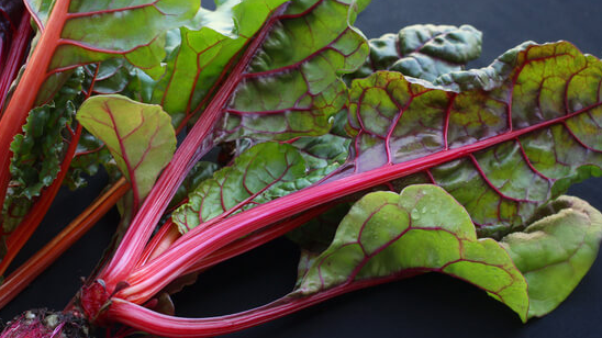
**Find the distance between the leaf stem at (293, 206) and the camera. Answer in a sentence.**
The range from the camera to the leaf stem at (293, 206) is 17.9 in.

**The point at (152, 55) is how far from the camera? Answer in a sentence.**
From where the picture was taken, the point at (152, 55) is about 17.0 in away.

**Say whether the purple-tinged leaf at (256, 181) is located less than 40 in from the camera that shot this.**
Yes.

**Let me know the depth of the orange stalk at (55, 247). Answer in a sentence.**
The camera sees the orange stalk at (55, 247) at a depth of 18.7 in.

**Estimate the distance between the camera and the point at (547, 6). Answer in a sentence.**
The point at (547, 6) sits 24.0 in from the camera.

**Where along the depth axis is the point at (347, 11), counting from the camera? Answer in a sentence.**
The depth at the point at (347, 11) is 18.2 in.

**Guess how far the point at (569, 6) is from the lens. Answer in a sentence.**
The z-distance from the camera to the point at (569, 6) is 23.9 in.

